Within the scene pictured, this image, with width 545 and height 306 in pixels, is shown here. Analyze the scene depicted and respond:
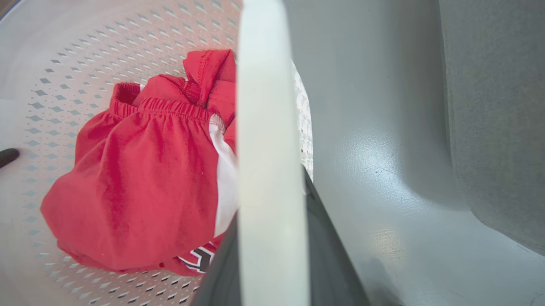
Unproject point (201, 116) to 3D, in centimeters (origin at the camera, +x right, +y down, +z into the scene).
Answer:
(-5.5, -2.8, 16.0)

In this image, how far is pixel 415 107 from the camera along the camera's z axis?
7.45 inches

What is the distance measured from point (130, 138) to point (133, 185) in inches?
1.39

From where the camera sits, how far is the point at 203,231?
15.3cm

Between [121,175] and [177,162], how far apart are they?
4.0 cm

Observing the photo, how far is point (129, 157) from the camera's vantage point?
0.149m

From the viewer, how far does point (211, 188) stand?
6.10 inches

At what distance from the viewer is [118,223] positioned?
0.145m

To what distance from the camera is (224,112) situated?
164 millimetres

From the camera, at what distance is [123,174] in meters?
0.147

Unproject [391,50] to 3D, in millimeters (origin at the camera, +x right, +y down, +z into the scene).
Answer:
(114, -97, 196)

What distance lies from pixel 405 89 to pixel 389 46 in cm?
4.4

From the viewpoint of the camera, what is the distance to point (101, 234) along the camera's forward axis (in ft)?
0.474

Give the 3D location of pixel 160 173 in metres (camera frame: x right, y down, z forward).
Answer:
(-0.081, 0.015, 0.149)

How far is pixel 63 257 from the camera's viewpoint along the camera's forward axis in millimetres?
193

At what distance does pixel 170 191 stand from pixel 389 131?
7.66 inches

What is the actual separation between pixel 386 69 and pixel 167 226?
0.230 meters
